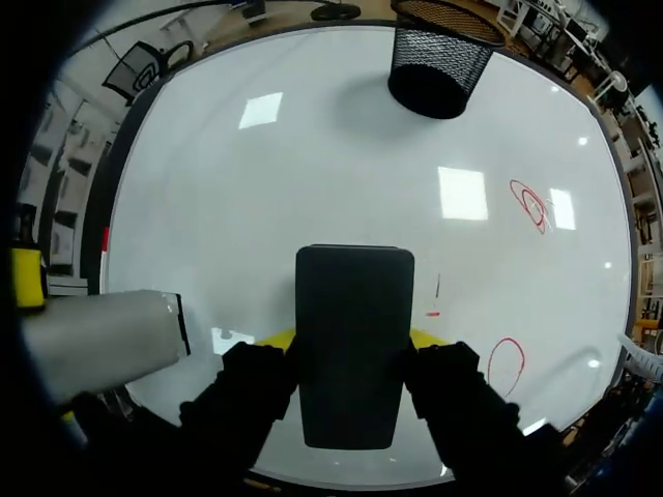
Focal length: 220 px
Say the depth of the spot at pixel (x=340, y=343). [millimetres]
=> approximately 85 millimeters
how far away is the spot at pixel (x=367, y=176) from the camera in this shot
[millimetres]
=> approximately 158 millimeters
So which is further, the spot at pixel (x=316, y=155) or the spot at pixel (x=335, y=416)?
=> the spot at pixel (x=316, y=155)
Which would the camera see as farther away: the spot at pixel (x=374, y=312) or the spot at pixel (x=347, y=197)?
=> the spot at pixel (x=347, y=197)
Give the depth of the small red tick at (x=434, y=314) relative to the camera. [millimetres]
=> approximately 144 millimeters
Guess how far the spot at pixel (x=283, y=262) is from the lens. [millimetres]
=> approximately 155 millimeters
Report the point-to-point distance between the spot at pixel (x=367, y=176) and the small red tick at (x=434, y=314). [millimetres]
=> approximately 114 millimeters
